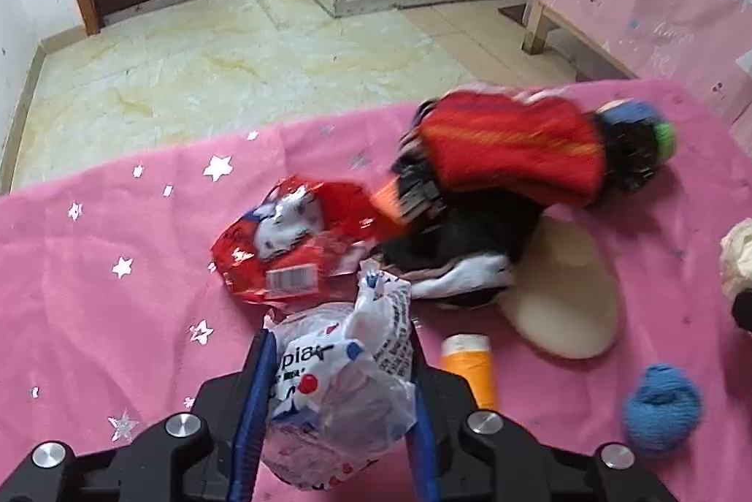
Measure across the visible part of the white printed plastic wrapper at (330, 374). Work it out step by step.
Physical size ≈ 3.2 cm
Edge pixels: (277, 374), (410, 374)
Apparent size = 410 - 277 = 133 px
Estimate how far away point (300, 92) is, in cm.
153.5
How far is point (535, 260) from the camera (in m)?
0.178
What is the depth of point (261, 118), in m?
1.454
